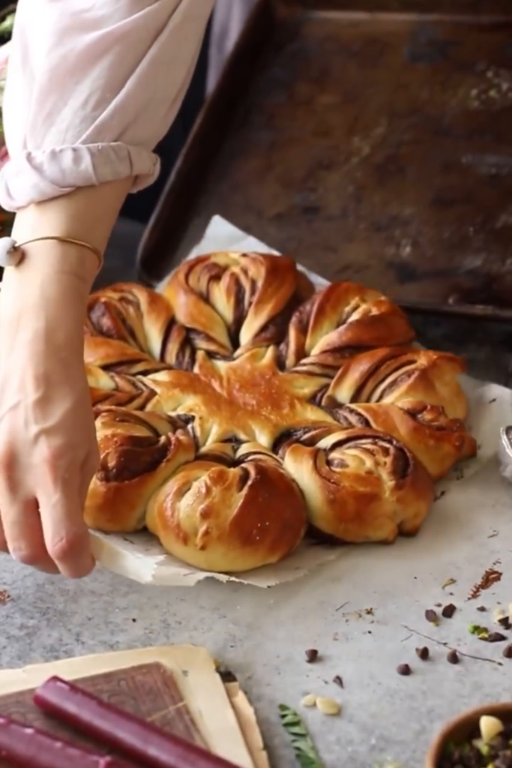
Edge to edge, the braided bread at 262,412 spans 11 inches.
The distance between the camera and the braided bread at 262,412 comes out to 42 inches.
